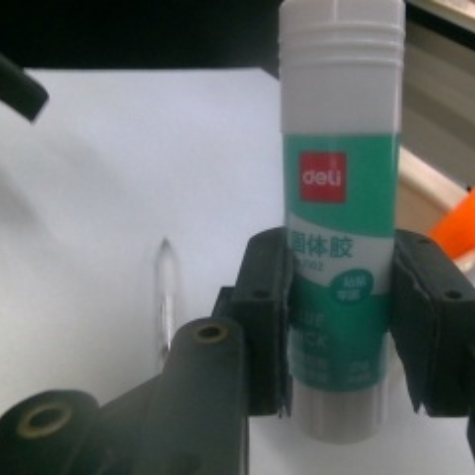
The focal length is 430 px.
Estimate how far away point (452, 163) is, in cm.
157.2
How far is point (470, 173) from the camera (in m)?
1.531
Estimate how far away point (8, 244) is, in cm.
25.9
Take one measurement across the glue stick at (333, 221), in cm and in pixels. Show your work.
Real size ≈ 2.3 cm
Opposite edges: (285, 221), (392, 221)
Size in the image = 392 - 285 = 107 px
